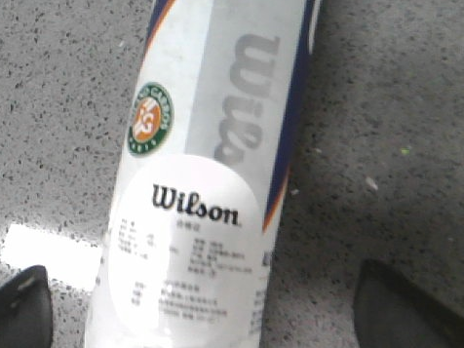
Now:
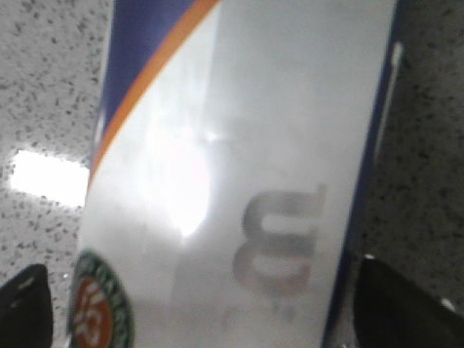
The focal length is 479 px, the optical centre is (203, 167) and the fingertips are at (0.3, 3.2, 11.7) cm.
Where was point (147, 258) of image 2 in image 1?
[182, 74]
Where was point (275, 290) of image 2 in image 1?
[254, 90]
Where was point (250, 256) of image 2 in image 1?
[238, 69]
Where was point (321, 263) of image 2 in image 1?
[278, 81]
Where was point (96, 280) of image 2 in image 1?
[151, 96]
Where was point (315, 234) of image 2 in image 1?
[273, 64]
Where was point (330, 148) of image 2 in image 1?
[282, 19]
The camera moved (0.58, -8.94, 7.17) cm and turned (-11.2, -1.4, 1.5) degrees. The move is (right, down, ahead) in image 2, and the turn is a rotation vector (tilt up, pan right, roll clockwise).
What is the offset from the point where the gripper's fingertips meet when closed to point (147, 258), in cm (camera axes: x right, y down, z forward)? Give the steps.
Same point in image 1: (182, 74)
Lens distortion: small
Without the rotation = (182, 74) rotated by (11.2, 1.4, -1.5) degrees = (189, -28)
Shift in y = -28 - 258 = -286 px
Pixels from centre = -28 - 167 = -195 px
Depth = (focal length × move down - pixels from centre × move ahead) / shift = (479 × (-8.94) - (-195) × 7.17) / (-286) = (-4282.26 - (-1398.15)) / (-286) = -2884.11 / (-286) = 10.1 cm
Right of the camera = (x - centre x) × depth / focal length = (147 - 203) × 10.1 / 479 = -1.2 cm
Down from the camera = (y - centre y) × depth / focal length = (258 - 167) × 10.1 / 479 = 1.9 cm
From the fingertips = (right, down, depth) - fingertips = (-1.2, 1.9, 10.1) - (0.3, 3.2, 11.7) = (-1.5, -1.3, -1.6) cm
Between the fingers? maybe
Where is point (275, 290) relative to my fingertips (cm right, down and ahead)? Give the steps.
Same point in image 1: (254, 90)
Lens distortion: small
Without the rotation = (254, 90) rotated by (11.2, 1.4, -1.5) degrees = (266, -12)
Shift in y = -12 - 290 = -302 px
Pixels from centre = -12 - 167 = -179 px
Depth = (focal length × move down - pixels from centre × move ahead) / shift = (479 × (-8.94) - (-179) × 7.17) / (-302) = (-4282.26 - (-1283.43)) / (-302) = -2998.83 / (-302) = 9.9 cm
Right of the camera = (x - centre x) × depth / focal length = (275 - 203) × 9.9 / 479 = 1.5 cm
Down from the camera = (y - centre y) × depth / focal length = (290 - 167) × 9.9 / 479 = 2.5 cm
From the fingertips = (right, down, depth) - fingertips = (1.5, 2.5, 9.9) - (0.3, 3.2, 11.7) = (1.2, -0.7, -1.8) cm
Between the fingers? maybe
